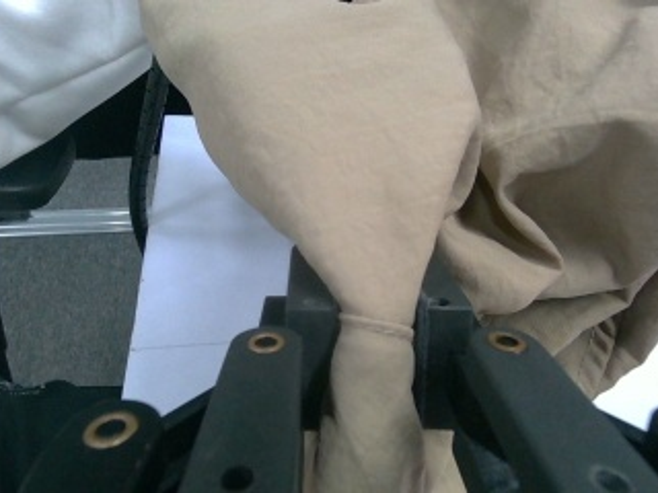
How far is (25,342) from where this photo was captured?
38.06 inches

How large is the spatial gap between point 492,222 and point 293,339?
2.84 inches

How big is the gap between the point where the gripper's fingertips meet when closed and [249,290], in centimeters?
18.4

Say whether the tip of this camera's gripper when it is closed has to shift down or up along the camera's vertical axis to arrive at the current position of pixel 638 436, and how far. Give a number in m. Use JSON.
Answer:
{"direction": "down", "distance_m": 0.020}

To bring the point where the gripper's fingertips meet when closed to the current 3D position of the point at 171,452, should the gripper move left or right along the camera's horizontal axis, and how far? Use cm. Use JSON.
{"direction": "left", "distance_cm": 2.9}

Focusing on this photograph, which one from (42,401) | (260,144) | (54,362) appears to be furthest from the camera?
(54,362)

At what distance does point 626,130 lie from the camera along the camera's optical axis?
0.105 meters

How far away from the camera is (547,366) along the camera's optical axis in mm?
68

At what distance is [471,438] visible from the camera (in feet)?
0.241

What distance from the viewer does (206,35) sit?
93 millimetres

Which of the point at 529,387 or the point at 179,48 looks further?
the point at 179,48

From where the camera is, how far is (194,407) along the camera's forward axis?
0.069 metres

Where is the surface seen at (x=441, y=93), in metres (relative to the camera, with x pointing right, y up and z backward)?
(0.022, 0.031, -0.090)

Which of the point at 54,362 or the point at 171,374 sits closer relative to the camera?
the point at 171,374

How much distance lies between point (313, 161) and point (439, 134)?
25mm

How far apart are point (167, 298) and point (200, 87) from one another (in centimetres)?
20.4

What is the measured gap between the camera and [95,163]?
55.38 inches

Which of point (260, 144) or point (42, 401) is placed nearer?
point (260, 144)

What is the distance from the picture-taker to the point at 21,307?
102.7 centimetres

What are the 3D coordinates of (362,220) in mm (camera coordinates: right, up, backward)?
(6, 5, -83)

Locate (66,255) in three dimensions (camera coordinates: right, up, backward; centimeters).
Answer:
(-68.7, -2.4, -114.8)

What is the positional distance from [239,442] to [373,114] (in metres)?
0.064

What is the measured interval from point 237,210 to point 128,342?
80.2cm

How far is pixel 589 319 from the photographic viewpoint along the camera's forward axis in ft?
0.488

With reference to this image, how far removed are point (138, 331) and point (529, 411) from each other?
243 millimetres

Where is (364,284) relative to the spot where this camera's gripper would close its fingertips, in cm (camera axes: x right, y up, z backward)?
(0.0, 0.0, 3.2)

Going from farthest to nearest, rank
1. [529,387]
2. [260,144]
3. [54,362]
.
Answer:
[54,362] → [260,144] → [529,387]
